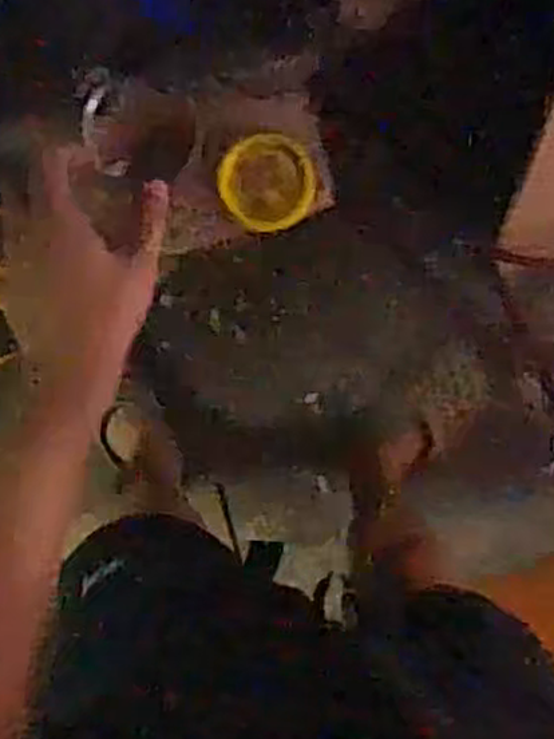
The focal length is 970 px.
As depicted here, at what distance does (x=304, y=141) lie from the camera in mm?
620

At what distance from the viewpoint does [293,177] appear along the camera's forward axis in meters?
0.624

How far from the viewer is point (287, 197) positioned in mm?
628

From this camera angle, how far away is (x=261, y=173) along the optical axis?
621 millimetres
